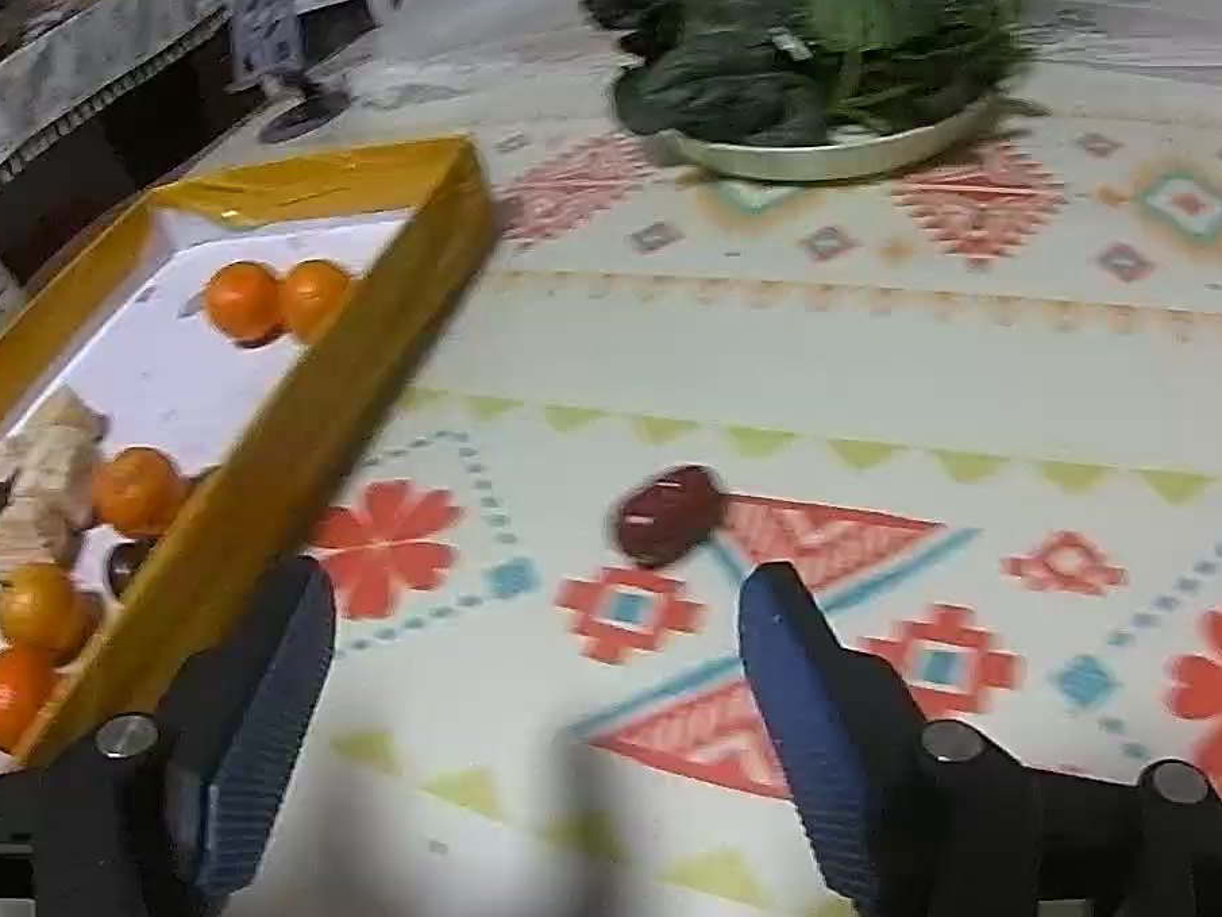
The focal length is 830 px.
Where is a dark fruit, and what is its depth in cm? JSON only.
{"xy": [662, 520], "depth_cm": 20.6}
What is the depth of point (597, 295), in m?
0.314
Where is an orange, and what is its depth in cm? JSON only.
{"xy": [242, 300], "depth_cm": 34.2}
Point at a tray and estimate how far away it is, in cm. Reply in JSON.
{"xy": [278, 416], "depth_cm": 24.7}
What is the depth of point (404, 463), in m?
0.272
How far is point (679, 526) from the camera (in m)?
0.206
